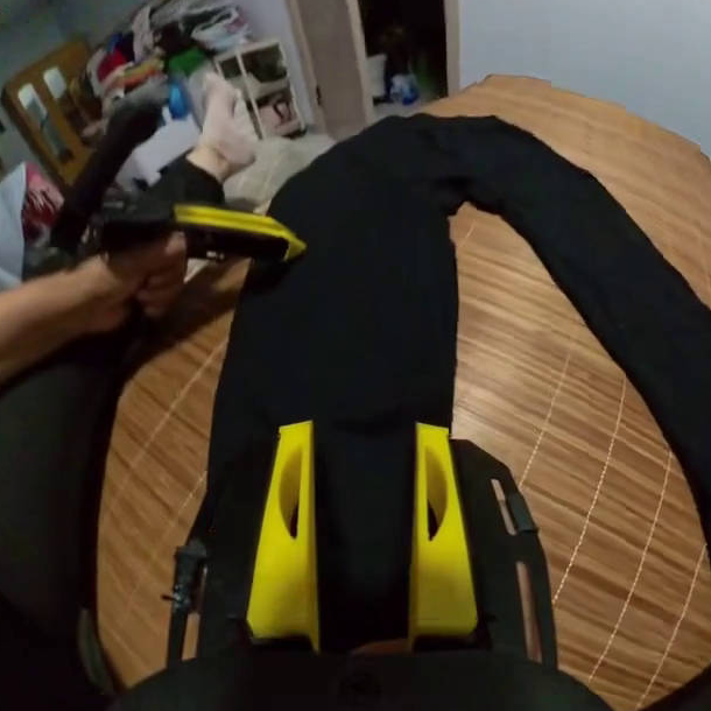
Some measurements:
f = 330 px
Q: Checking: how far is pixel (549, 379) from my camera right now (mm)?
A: 396 millimetres.
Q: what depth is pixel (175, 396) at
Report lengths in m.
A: 0.46 metres.
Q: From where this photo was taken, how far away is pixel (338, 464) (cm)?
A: 36 centimetres.
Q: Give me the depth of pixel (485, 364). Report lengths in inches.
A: 17 inches.
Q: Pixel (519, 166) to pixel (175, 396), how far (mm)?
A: 903 millimetres.
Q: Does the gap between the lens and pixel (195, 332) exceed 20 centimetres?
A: Yes.
